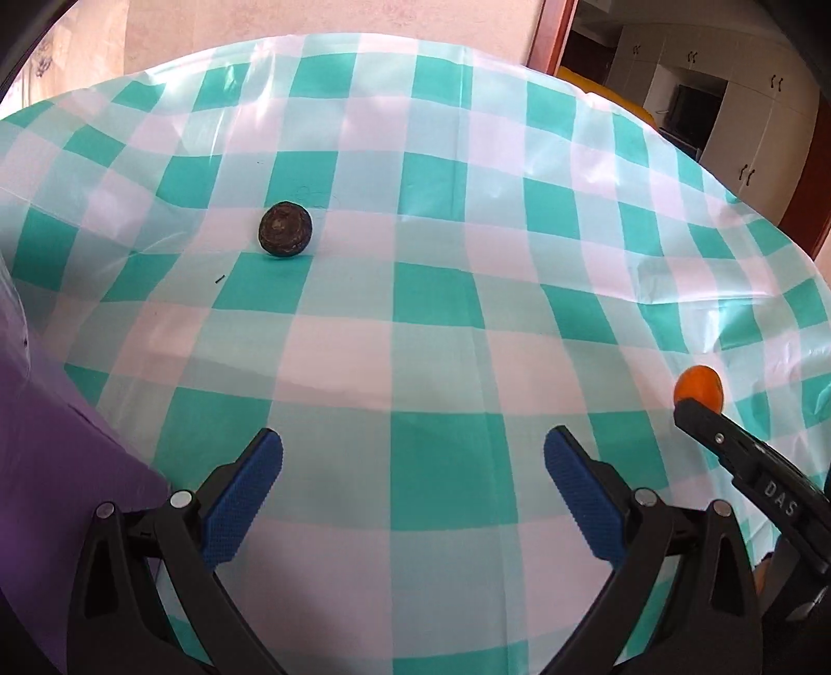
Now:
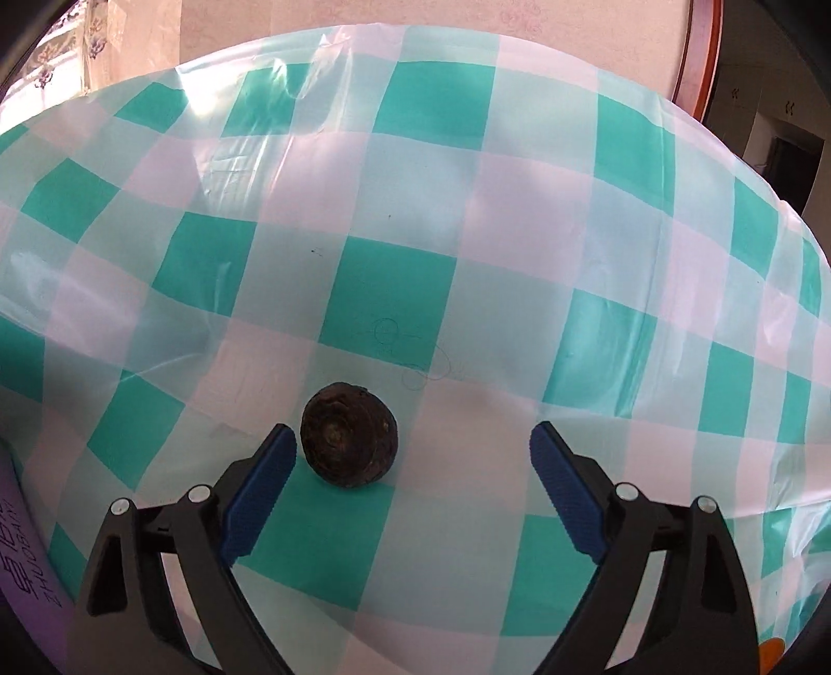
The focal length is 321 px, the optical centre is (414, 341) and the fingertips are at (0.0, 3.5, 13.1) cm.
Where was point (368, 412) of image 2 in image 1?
[295, 208]
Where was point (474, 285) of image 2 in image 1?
[349, 162]
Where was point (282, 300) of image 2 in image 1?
[240, 191]
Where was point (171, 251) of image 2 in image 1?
[165, 177]
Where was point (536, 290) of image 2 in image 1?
[382, 157]
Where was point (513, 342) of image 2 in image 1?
[374, 185]
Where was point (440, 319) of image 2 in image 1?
[332, 181]
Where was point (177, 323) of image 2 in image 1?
[173, 216]
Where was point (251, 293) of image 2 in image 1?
[220, 191]
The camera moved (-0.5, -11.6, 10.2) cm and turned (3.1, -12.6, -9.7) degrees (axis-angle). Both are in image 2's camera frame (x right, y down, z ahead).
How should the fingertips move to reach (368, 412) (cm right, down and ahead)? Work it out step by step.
In image 1: (295, 208)
Lens distortion: too large to triangulate
Depth ≈ 11.3 cm
Right of the camera = (x − centre x) × depth / focal length = (368 − 414) × 11.3 / 321 = -1.6 cm
Down from the camera = (y − centre y) × depth / focal length = (412 − 341) × 11.3 / 321 = 2.5 cm
From the fingertips = (right, down, depth) − fingertips = (-1.6, 2.5, 11.3) − (0.0, 3.5, 13.1) = (-1.6, -1.0, -1.8) cm
Between the fingers? maybe
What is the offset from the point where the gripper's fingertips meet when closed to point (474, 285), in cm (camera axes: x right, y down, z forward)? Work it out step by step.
In image 1: (349, 162)
Lens distortion: too large to triangulate
Depth ≈ 14.6 cm
Right of the camera = (x − centre x) × depth / focal length = (474 − 414) × 14.6 / 321 = 2.7 cm
Down from the camera = (y − centre y) × depth / focal length = (285 − 341) × 14.6 / 321 = -2.5 cm
From the fingertips = (right, down, depth) − fingertips = (2.7, -2.5, 14.6) − (0.0, 3.5, 13.1) = (2.7, -6.0, 1.5) cm
Between the fingers? no
